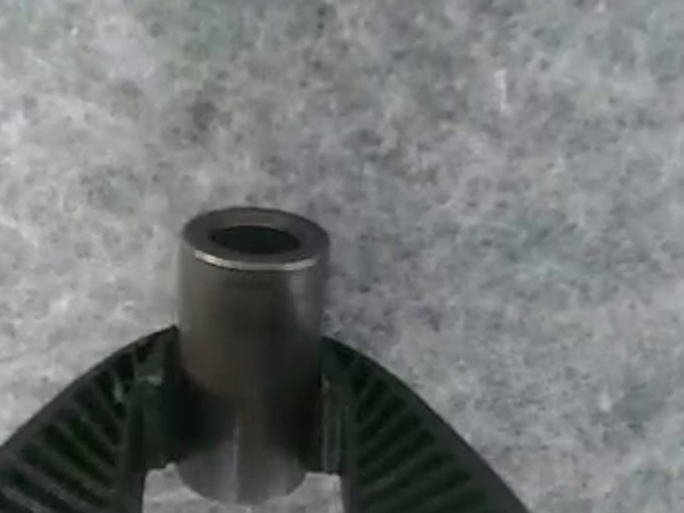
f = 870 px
Query: Would the short dark metal sleeve at (253, 267) make it through a 0.007 m-wide passage? True or false?
Result: false
Query: What would a ruler say the short dark metal sleeve at (253, 267) is, lengthwise? Use m.
Result: 0.039 m
